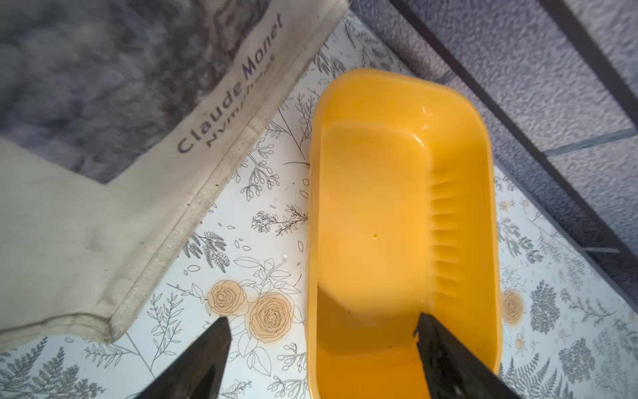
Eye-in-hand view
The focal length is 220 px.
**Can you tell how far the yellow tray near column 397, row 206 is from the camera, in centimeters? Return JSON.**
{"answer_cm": 24.8}

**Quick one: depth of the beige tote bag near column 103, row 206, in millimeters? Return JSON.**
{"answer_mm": 107}

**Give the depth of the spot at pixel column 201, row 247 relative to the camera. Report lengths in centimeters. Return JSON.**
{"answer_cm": 18.8}

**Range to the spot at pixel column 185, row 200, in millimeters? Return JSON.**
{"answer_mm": 179}

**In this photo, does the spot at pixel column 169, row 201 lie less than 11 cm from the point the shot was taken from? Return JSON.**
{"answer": false}

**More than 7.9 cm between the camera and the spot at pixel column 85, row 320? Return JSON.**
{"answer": true}

